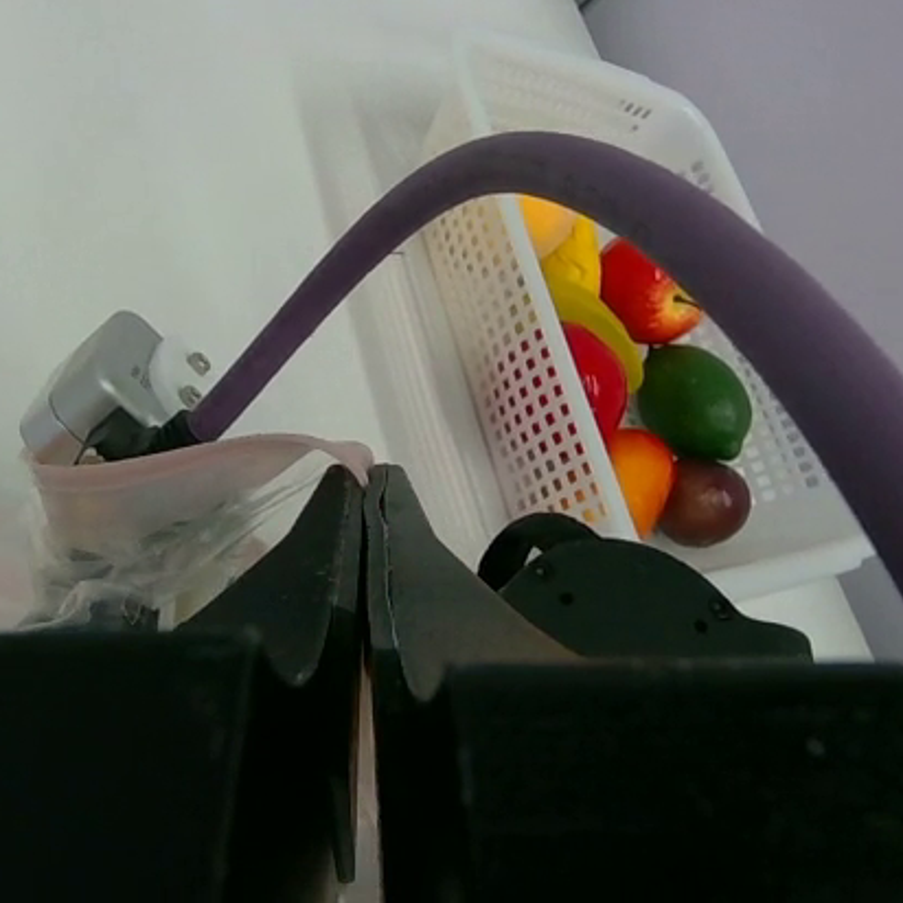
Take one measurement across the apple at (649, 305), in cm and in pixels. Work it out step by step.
True size ≈ 7.5 cm
Edges: (603, 251), (676, 336)
Size in the image = √((676 - 603)² + (336 - 251)²) = 112 px
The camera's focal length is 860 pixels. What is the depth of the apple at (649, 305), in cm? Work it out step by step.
Distance from the camera = focal length × true size / size in the image = 860 × 7.5 / 112 = 57.6 cm
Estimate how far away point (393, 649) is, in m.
0.074
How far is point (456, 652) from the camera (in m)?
0.075
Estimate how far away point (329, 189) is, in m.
0.529
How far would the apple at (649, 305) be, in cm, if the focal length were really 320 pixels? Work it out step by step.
Distance from the camera = focal length × true size / size in the image = 320 × 7.5 / 112 = 21.4 cm
